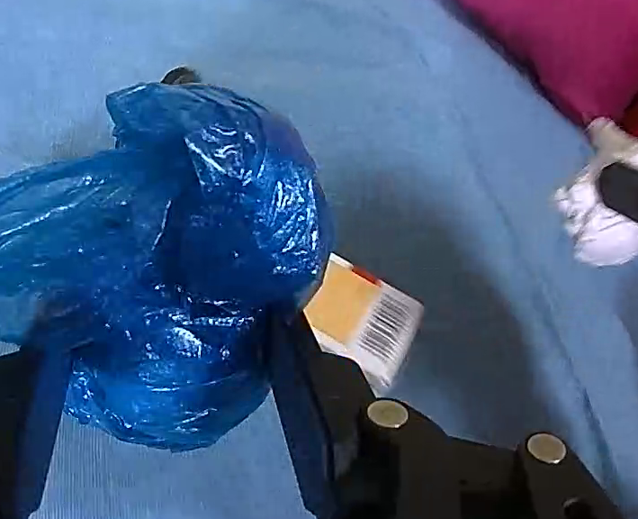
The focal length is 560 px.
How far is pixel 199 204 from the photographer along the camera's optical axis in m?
0.094

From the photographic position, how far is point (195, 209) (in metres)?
0.094

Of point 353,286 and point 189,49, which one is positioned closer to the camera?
point 353,286

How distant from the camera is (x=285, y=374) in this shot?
0.105 metres

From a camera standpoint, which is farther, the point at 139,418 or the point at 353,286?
the point at 353,286

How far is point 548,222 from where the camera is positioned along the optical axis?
412mm

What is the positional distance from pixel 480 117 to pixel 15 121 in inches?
14.80

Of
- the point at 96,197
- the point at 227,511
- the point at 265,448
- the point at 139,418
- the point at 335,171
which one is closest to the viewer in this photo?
the point at 96,197

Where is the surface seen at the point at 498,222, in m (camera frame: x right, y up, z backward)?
(0.132, 0.022, -0.387)

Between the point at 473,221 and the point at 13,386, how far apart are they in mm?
341

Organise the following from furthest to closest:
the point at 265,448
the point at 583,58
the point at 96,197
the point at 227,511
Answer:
the point at 583,58 → the point at 265,448 → the point at 227,511 → the point at 96,197

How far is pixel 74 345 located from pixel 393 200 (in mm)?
287

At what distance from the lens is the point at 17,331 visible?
87mm

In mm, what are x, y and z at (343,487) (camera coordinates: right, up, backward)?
(5, -33, -76)

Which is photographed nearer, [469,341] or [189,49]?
[469,341]

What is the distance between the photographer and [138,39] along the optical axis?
0.363m

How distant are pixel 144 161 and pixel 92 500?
16.5cm

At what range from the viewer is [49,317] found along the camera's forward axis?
0.289 feet

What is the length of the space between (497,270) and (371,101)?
0.162 metres

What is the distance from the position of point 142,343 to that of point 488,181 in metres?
0.358

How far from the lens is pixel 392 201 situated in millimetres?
358

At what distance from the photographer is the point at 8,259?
0.273 ft

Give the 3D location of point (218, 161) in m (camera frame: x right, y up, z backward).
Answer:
(-0.017, 0.017, -0.092)
